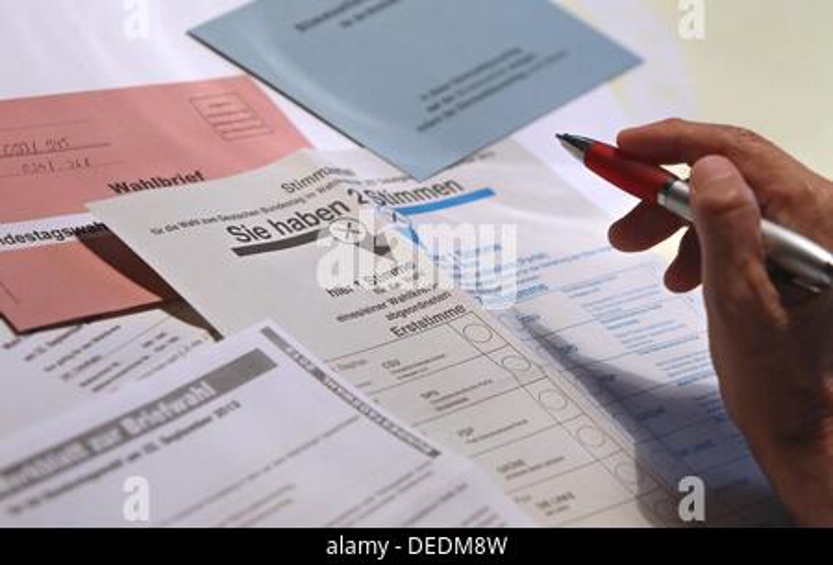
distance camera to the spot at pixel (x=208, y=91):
79 centimetres
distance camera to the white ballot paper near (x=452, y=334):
68 centimetres
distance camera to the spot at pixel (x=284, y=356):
64 centimetres
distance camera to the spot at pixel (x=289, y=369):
63 centimetres
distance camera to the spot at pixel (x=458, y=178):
77 centimetres
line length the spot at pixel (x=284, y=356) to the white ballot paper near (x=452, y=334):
7 centimetres
